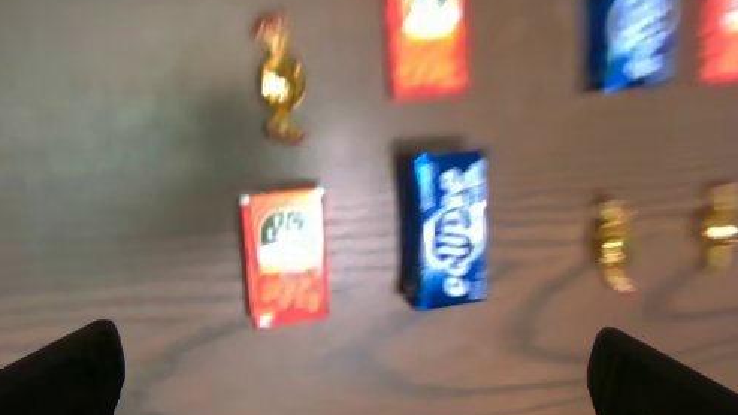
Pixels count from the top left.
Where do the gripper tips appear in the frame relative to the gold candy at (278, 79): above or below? below
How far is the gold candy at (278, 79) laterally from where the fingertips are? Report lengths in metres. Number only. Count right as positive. -0.04
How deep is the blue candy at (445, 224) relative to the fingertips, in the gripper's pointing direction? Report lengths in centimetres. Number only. 13
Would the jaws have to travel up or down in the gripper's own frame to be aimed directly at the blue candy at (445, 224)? down
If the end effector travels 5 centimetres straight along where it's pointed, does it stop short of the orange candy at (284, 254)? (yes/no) yes
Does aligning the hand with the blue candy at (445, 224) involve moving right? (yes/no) yes
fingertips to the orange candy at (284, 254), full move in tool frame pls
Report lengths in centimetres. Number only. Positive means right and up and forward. -4, -6, 11
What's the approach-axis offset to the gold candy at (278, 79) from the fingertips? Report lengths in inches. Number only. 6
